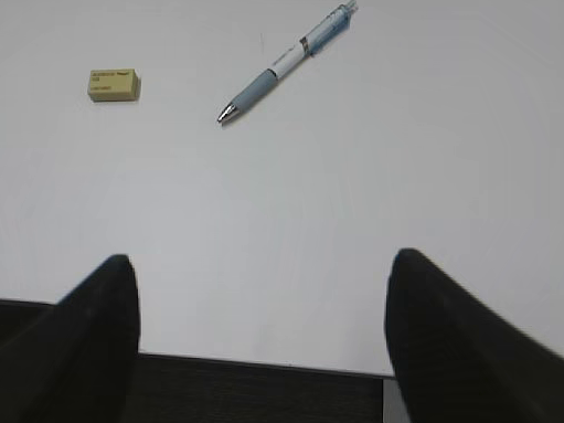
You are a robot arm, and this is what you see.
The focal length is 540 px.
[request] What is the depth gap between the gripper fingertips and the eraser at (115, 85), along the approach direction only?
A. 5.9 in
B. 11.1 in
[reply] B.
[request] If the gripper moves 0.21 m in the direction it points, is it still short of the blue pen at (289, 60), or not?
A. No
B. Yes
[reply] B.
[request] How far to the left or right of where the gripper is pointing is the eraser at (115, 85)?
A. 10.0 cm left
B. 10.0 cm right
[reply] A.
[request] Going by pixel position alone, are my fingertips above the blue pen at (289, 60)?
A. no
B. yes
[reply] A.
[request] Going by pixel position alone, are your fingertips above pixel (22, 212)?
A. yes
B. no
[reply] B.
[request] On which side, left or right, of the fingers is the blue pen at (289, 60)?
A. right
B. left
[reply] A.
